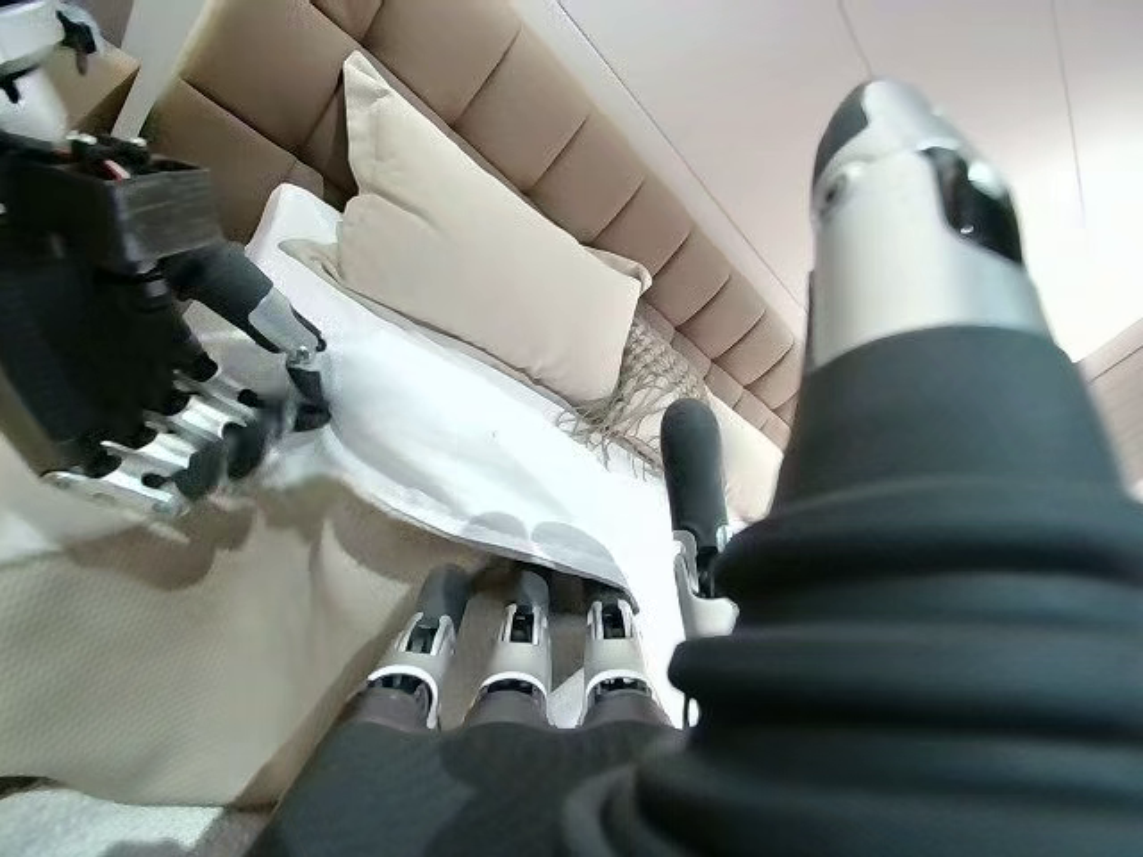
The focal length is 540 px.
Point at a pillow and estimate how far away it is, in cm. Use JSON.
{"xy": [438, 241], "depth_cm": 81.9}
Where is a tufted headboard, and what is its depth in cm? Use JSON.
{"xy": [252, 111], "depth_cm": 83.2}
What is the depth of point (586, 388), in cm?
103.9
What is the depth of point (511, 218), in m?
0.944
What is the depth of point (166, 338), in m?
0.166
